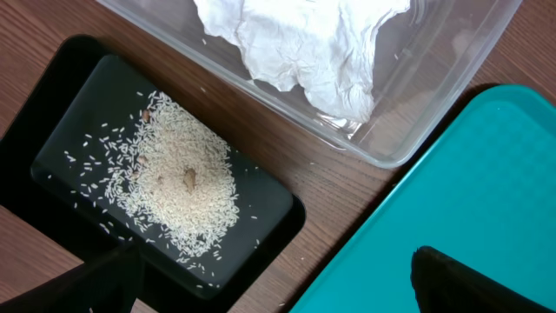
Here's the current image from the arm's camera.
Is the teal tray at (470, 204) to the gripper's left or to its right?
Right.
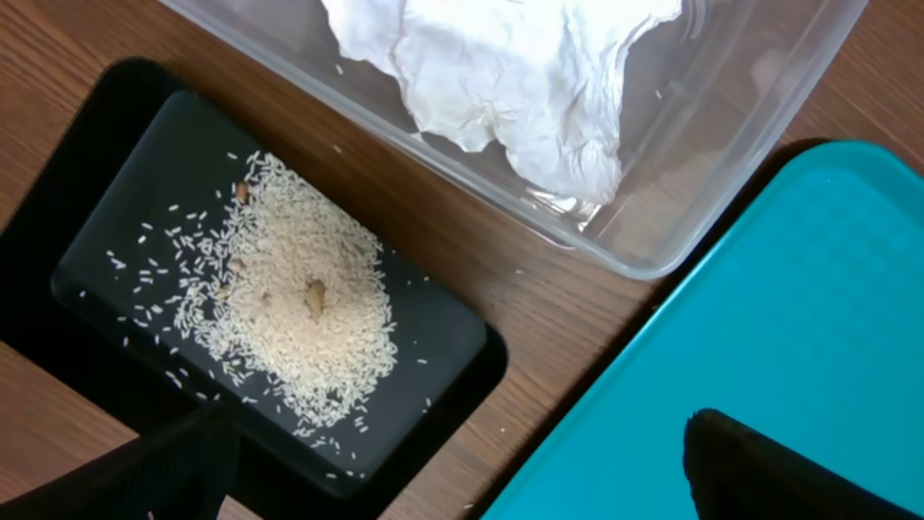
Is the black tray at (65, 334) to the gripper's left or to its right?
Left.
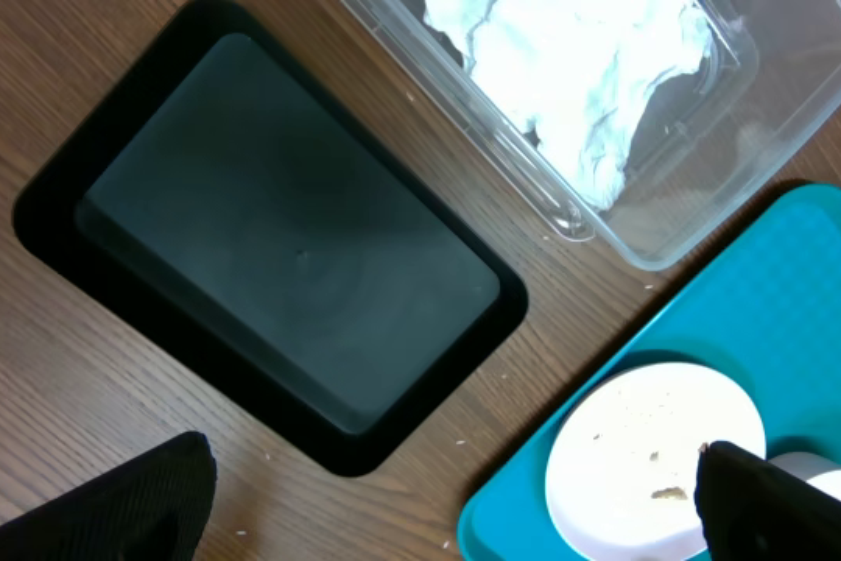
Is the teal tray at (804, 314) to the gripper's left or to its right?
Right.
